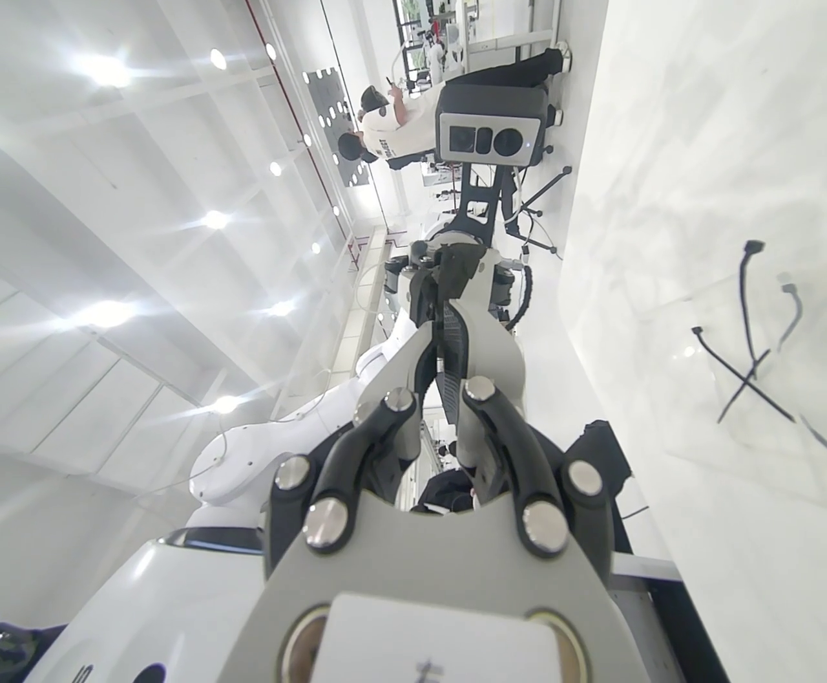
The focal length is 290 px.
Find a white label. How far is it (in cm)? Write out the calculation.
Pixel: (375, 639)
Endpoints: (323, 638), (555, 638)
Size in the image = 555 − 323 = 232 px
Real size ≈ 3.7 cm
Distance from the camera = focal length × real size / size in the image = 290 × 3.7 / 232 = 4.6 cm
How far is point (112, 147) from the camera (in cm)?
289.0
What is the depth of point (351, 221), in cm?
671.6
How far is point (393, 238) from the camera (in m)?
6.62
